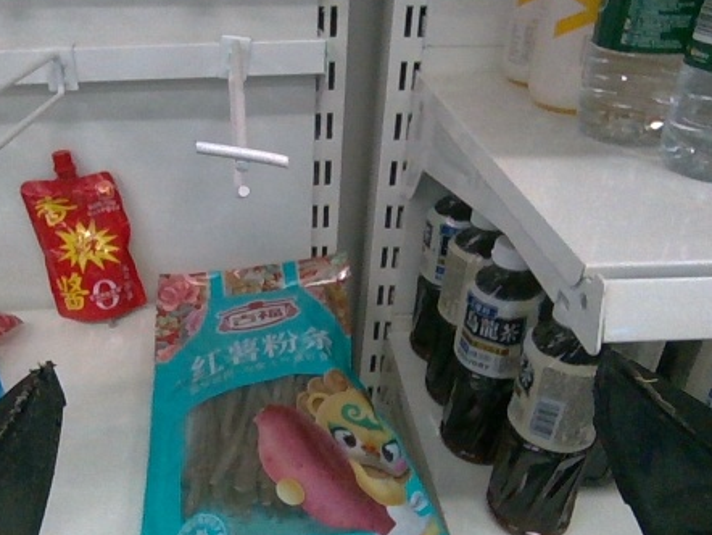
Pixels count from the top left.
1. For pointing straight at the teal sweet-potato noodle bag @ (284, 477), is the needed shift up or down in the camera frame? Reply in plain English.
Seen from the hand camera, aiming at the teal sweet-potato noodle bag @ (284, 477) calls for a shift down.
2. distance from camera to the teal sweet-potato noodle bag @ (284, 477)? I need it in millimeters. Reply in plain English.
From the lens, the teal sweet-potato noodle bag @ (284, 477) is about 433 millimetres away.
